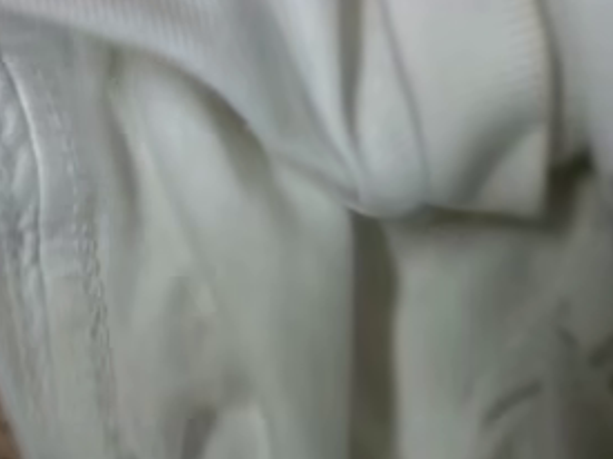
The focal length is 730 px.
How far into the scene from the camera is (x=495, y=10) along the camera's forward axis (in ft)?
0.297

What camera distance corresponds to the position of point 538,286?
0.096 metres

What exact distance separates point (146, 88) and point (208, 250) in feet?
0.074

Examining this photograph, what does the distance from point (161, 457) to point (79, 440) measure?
0.037 feet

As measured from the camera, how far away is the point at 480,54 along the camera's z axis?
9.0 cm

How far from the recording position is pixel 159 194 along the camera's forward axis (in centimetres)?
9.7

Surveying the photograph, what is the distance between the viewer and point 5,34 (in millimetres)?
96

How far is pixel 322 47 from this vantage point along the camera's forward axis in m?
0.092

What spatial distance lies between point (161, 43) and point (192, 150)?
14mm

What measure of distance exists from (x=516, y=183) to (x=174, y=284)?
4.7 cm

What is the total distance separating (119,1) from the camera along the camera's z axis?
3.57 inches

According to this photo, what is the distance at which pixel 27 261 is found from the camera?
0.098 meters

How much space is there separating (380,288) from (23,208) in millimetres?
48

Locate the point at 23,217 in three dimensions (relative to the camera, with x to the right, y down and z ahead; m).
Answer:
(-0.037, -0.002, 0.097)

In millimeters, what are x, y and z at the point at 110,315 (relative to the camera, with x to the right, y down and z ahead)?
(-26, 11, 98)

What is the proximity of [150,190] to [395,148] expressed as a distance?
33 millimetres

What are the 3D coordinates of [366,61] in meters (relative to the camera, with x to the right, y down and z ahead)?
(0.008, -0.021, 0.092)

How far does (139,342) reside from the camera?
9.7cm
